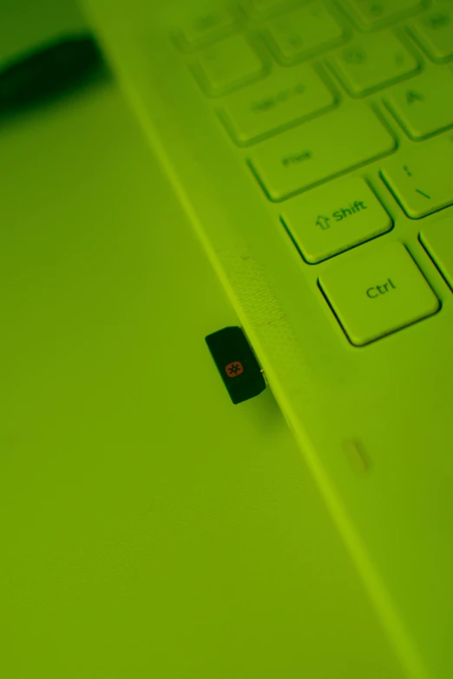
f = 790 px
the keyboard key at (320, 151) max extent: 2.7 cm
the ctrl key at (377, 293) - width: 1.9 cm
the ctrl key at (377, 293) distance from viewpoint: 13.6 cm
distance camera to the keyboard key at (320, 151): 15.2 cm
